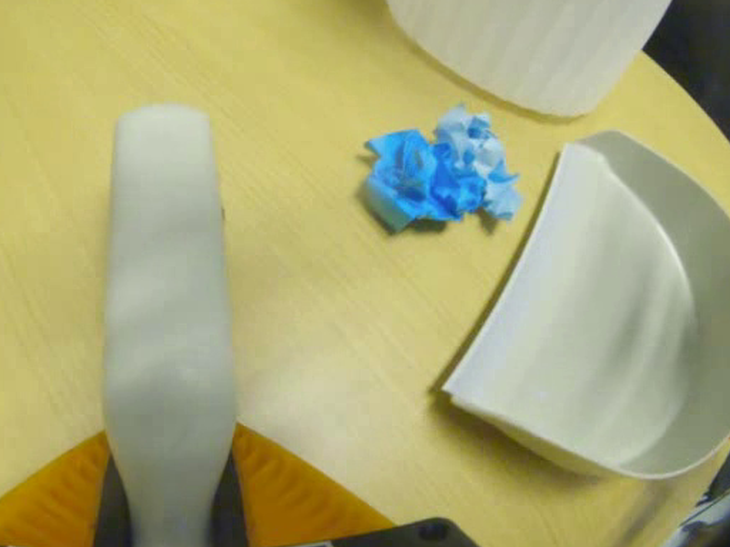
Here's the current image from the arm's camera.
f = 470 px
Q1. Which one is more distant from the lens: the blue paper ball at pixel (438,171) or the small grey broom at pixel (167,278)?
A1. The blue paper ball

Q2. Which one is more distant from the lens: pixel (375,311) or pixel (297,67)?
A2. Pixel (297,67)

Q3. Which one is more distant from the lens: pixel (200,20) or pixel (285,433)?
A3. Pixel (200,20)

